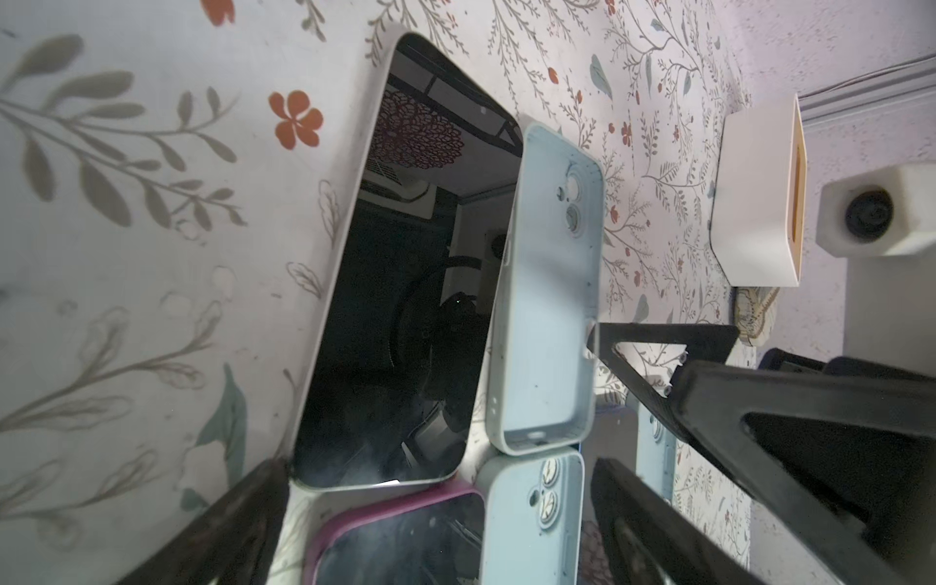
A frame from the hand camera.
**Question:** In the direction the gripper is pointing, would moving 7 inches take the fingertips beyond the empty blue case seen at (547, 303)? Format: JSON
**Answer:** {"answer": true}

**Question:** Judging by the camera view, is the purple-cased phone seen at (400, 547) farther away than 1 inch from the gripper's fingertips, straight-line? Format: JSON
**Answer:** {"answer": true}

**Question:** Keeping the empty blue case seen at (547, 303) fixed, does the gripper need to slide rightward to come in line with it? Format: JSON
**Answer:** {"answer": true}

